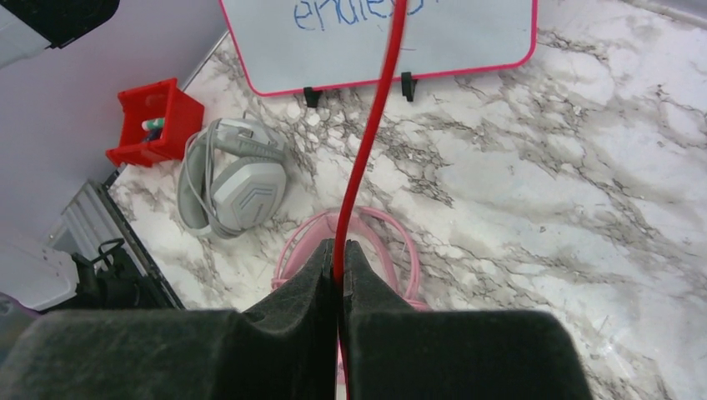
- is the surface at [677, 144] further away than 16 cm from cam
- yes
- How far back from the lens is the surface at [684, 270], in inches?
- Close to 13.9 in.
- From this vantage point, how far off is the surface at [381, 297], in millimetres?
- 87 mm or so.
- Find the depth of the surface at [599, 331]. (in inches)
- Close to 14.4 in.
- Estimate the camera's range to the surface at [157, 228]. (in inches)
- The depth is 25.0 in.
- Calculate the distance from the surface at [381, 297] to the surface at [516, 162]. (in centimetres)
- 40.5 cm or so.
